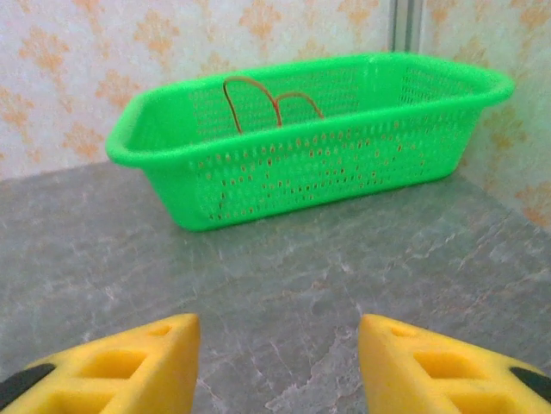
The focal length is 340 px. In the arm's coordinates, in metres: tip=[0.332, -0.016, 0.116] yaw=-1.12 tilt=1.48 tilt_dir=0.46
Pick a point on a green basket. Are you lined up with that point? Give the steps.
Green basket: pixel (400, 111)
Going straight down, the gripper lands: below the picture
Offset right in the picture ≈ 0.097 m
Offset up in the picture ≈ 0.207 m
Picture right, in the arm's axes = (cos(yaw), sin(yaw)) = (cos(-1.12), sin(-1.12)) = (0.436, -0.900)
Picture up, in the arm's axes = (-sin(yaw), cos(yaw)) = (0.900, 0.436)
Move = offset right * picture right + offset up * picture up = 0.097 * (0.436, -0.900) + 0.207 * (0.900, 0.436) = (0.229, 0.003) m
Goal = tip + move = (0.332, -0.016) + (0.229, 0.003) = (0.561, -0.013) m
Length of the move = sqrt(0.229^2 + 0.003^2) = 0.229 m
Lined up (within 0.02 m)? 0.229 >= 0.02, so no
